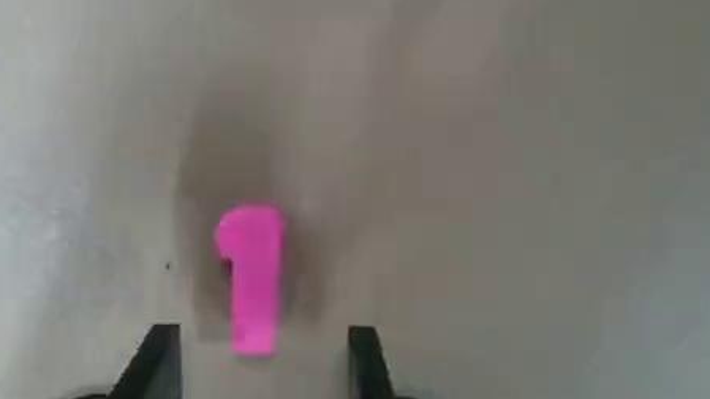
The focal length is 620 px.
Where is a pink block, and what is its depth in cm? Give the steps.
Location: (252, 230)
Edge pixels: (249, 206), (249, 353)
Size in the image = 353 - 206 = 147 px
Actual size ≈ 3.9 cm
Distance = focal length × actual size / size in the image = 620 × 3.9 / 147 = 16.4 cm
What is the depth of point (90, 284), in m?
0.174
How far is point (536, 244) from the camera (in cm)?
16.5
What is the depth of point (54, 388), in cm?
18.1
